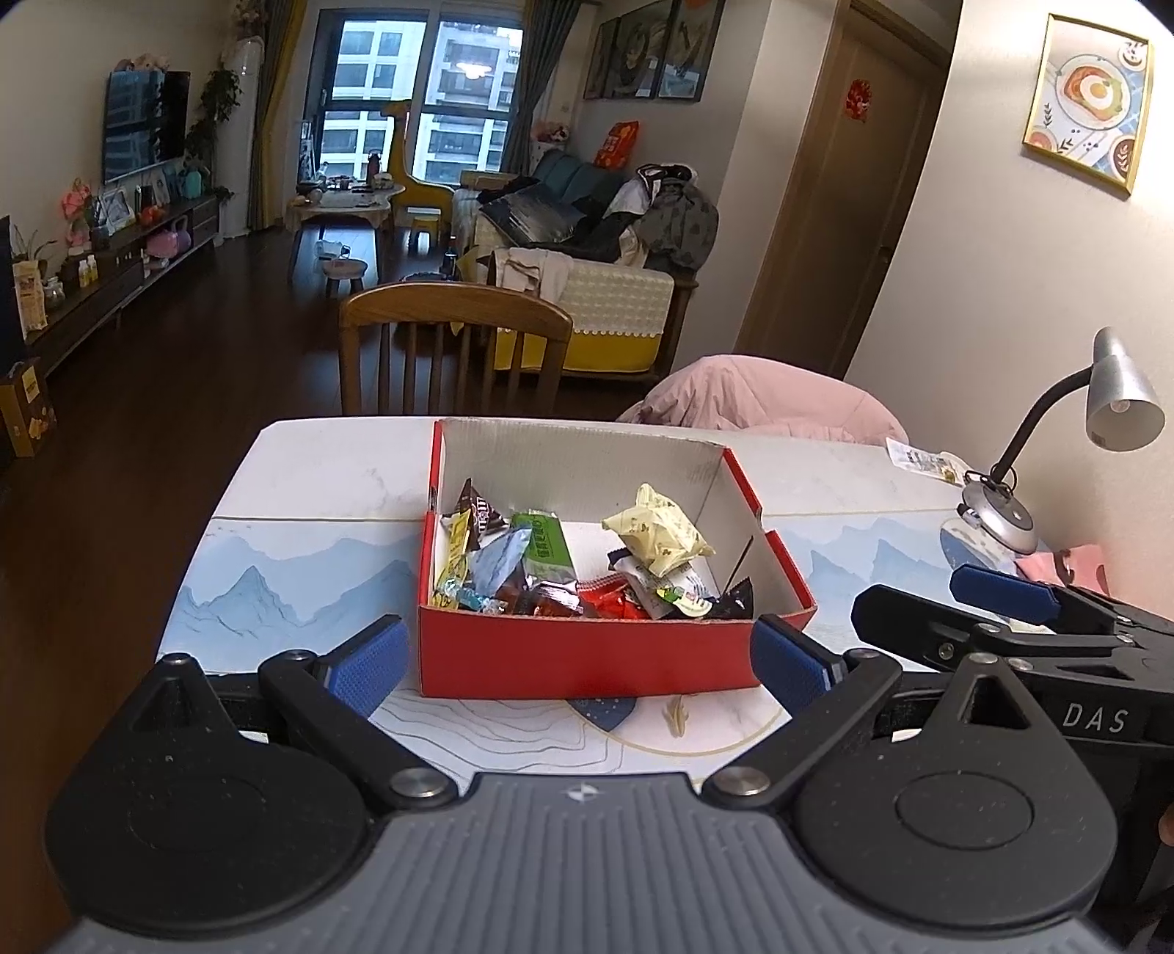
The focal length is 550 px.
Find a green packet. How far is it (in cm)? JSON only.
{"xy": [548, 558], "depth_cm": 47.3}
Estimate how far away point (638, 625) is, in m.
0.337
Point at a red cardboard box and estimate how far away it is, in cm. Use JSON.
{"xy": [580, 475], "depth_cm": 53.1}
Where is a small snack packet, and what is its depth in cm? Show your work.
Position in the image: (654, 528)
Opposite edges: (637, 558), (683, 512)
Size in pixels = √((683 − 637)² + (558 − 512)²) = 65 px
Actual size ≈ 5.2 cm
Depth = focal length × actual size ÷ size in pixels = 550 × 5.2 ÷ 65 = 44.0 cm
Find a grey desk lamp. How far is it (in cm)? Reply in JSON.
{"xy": [988, 498], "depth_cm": 76.9}
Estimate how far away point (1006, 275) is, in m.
0.859
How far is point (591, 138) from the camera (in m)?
3.415
